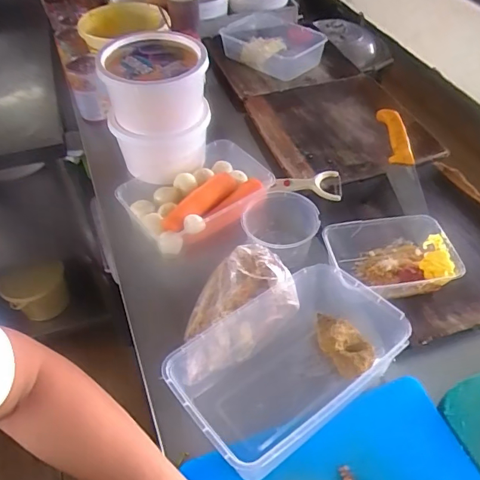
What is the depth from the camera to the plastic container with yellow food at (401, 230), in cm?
65.1
